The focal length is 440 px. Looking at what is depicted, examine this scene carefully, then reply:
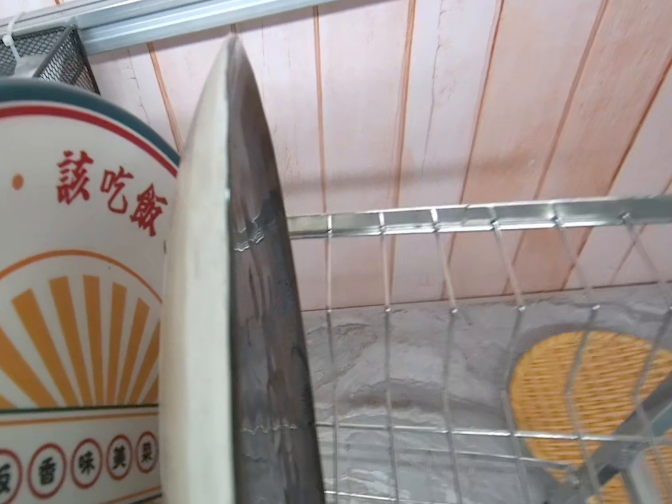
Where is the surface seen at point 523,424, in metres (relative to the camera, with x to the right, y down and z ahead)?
(0.170, 0.157, 0.480)

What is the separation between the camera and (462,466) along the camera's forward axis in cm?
47.2

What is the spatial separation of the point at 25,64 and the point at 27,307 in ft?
0.947

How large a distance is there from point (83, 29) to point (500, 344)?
1.705 ft

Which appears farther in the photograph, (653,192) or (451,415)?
(653,192)

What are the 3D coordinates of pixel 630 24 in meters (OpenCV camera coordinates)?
(0.218, -0.165, 0.438)

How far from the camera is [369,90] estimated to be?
435 millimetres

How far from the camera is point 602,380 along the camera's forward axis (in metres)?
0.526

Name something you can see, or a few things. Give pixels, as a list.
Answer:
- black plate (260, 374)

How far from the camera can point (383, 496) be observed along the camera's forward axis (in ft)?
1.472

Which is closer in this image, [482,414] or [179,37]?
[179,37]

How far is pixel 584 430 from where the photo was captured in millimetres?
494

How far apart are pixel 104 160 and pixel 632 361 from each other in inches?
21.99

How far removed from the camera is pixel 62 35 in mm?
290

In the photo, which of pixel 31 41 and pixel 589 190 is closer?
pixel 31 41

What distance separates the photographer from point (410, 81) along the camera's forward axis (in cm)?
43.7

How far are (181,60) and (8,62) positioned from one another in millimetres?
144

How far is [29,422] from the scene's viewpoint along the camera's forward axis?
3.45 inches
